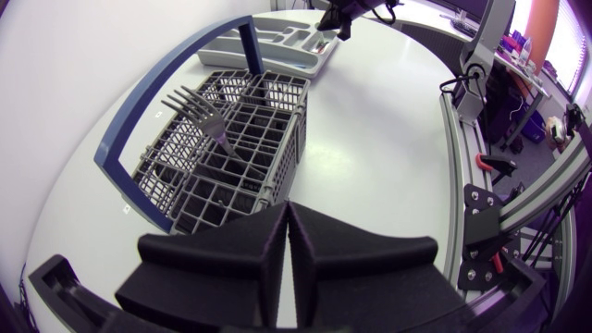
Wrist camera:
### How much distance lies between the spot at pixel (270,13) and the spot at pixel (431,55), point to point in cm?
The distance is about 70.2 cm.

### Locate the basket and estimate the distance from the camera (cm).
(230,162), 18.6 cm

